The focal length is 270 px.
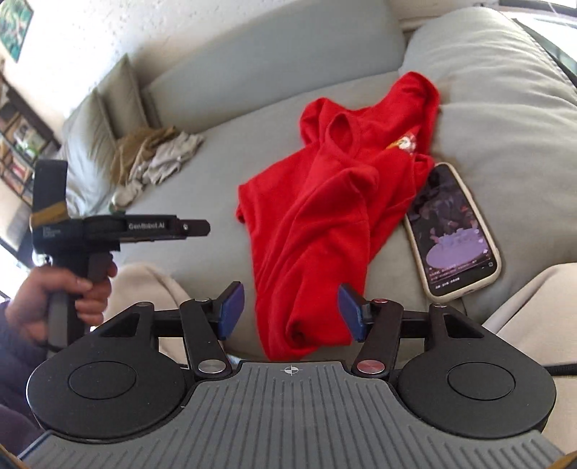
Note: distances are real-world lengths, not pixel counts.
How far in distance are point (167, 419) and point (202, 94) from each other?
0.911 m

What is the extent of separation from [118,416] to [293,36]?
2.514ft

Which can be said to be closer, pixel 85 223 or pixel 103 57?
pixel 85 223

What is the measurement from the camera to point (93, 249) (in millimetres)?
175

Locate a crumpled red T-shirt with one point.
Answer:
[324, 209]

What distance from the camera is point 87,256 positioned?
173 millimetres

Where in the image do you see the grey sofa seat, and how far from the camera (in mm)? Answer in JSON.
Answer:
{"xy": [201, 202], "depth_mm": 521}

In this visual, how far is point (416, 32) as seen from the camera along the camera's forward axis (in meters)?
0.484

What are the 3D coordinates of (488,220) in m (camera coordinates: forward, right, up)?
(0.226, 0.199, 0.007)

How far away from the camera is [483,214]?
0.233m

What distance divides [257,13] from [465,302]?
898 millimetres

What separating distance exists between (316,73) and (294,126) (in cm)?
20.1

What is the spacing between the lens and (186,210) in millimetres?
532

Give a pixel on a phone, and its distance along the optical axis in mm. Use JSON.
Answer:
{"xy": [450, 227], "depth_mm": 254}

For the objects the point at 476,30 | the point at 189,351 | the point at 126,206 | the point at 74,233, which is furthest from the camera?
the point at 126,206

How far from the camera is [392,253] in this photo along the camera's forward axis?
0.935 feet

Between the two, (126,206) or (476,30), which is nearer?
(476,30)

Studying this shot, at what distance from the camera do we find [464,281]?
0.714 feet

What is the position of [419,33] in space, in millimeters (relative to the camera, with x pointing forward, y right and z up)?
(473, 300, 470)

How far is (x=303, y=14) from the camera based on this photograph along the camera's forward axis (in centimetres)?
53.2
